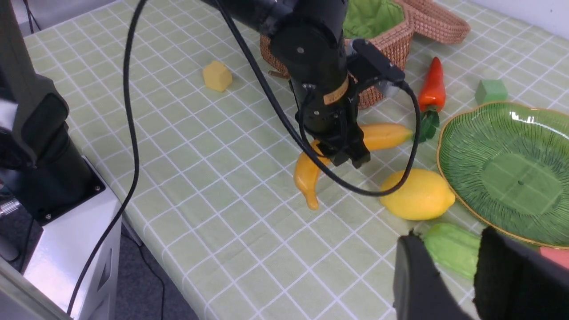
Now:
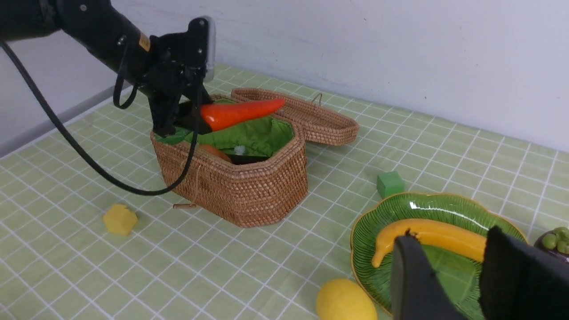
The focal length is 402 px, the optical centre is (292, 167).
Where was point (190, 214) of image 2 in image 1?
[281, 86]
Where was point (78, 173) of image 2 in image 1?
[180, 29]
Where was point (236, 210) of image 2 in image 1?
hidden
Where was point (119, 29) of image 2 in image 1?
moved
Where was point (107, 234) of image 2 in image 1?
[204, 88]
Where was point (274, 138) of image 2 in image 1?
[378, 22]
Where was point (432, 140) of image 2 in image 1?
[546, 59]
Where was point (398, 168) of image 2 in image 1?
[502, 79]
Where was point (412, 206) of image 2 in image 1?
[511, 116]
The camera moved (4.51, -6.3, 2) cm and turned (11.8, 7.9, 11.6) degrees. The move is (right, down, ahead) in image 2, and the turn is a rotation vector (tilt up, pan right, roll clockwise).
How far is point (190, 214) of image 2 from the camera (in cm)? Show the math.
Same point in image 1: (281, 86)
Lens distortion: small
With the camera's turn undone = (281, 86) rotated by (-11.8, -7.9, -11.6) degrees = (218, 178)
Parallax in y = 178 − 214 = -36 px
Pixels from centre = 178 − 167 = 11 px
Depth = (focal length × move down − pixels from centre × move ahead) / parallax = (402 × (-6.3) − 11 × 2) / (-36) = (-2532.6 − 22) / (-36) = -2554.6 / (-36) = 71.0 cm
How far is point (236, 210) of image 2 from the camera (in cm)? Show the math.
Same point in image 1: hidden, so can't triangulate
Estimated depth ≈ 63.8 cm
